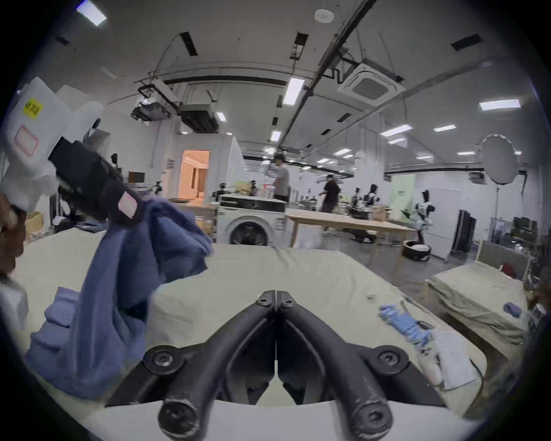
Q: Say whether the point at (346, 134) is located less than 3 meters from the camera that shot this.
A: No
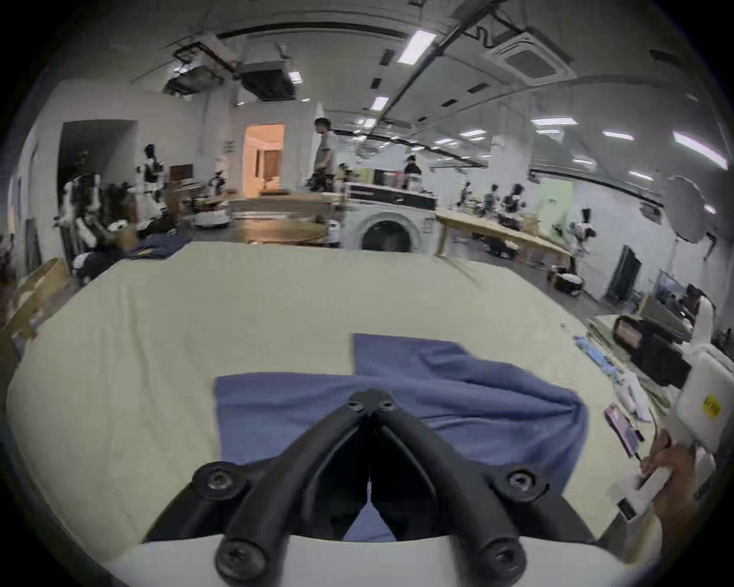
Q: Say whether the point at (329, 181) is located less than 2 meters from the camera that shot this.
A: No
